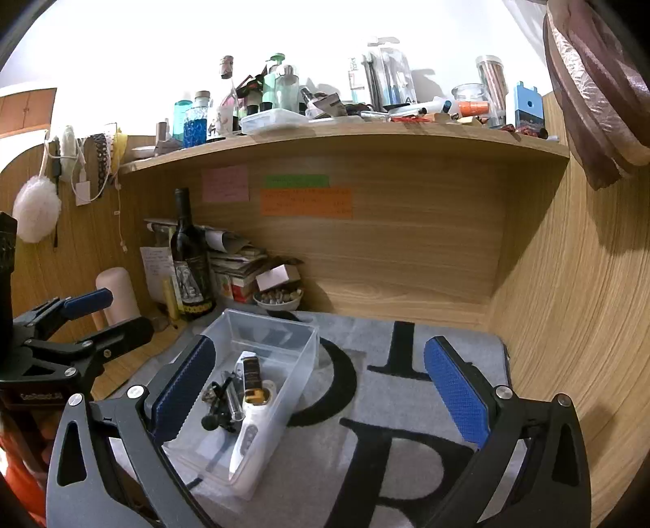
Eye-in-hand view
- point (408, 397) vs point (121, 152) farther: Point (121, 152)
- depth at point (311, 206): 20.4 inches
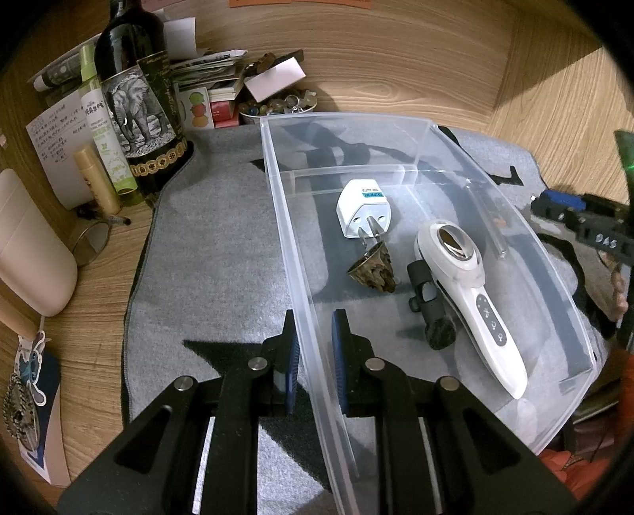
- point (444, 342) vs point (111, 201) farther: Point (111, 201)
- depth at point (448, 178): 7.5 inches
